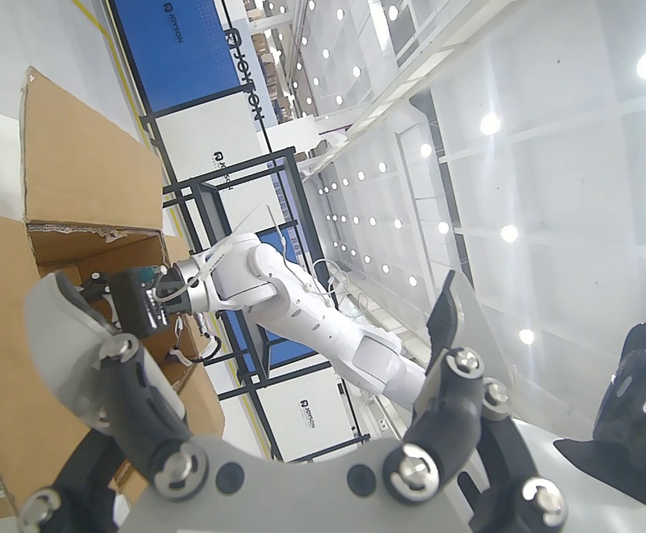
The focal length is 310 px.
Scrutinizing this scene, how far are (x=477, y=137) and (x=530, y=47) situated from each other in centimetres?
128.5

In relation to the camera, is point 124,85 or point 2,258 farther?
point 124,85

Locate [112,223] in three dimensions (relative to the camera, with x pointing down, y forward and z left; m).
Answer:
(-0.051, 0.344, 0.250)

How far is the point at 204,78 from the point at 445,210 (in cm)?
446.4

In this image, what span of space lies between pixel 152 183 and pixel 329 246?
267.15 inches

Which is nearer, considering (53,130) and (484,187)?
(53,130)

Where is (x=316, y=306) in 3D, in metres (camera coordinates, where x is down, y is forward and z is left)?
(0.064, 0.493, 0.010)

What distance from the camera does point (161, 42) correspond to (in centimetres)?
271.2

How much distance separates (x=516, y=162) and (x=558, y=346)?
2.831m

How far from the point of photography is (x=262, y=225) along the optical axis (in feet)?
10.667

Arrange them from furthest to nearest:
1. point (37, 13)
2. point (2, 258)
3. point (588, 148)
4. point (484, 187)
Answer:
point (484, 187) > point (588, 148) > point (37, 13) > point (2, 258)

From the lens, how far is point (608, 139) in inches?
150.92

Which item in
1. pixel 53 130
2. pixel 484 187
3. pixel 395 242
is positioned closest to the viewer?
pixel 53 130

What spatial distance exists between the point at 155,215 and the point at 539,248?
5.467m

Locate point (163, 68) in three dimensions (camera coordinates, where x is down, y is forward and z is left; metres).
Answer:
(-1.904, 2.755, 1.527)

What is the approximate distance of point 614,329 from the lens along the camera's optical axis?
13.861 feet

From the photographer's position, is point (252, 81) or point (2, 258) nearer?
point (2, 258)

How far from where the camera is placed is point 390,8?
4639 mm

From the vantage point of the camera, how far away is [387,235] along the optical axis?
692.7 cm

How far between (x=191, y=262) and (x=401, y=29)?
19.153 feet

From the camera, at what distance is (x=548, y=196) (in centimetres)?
447.4

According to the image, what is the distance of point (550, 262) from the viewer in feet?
15.221

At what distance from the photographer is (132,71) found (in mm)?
2715
